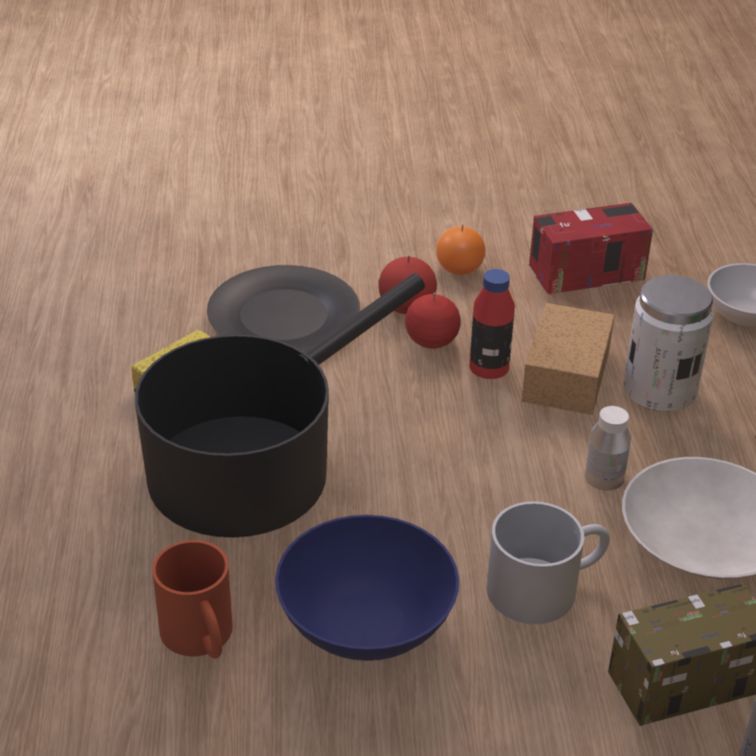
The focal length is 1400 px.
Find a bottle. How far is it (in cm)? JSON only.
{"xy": [608, 450], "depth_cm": 147.8}
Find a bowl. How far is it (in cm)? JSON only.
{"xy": [695, 515], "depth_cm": 147.8}
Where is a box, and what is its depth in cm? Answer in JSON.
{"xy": [568, 358], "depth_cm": 160.5}
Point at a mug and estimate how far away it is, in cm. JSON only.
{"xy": [197, 611], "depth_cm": 128.4}
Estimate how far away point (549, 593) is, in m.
1.34
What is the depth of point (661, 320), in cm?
154.4
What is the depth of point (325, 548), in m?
1.39
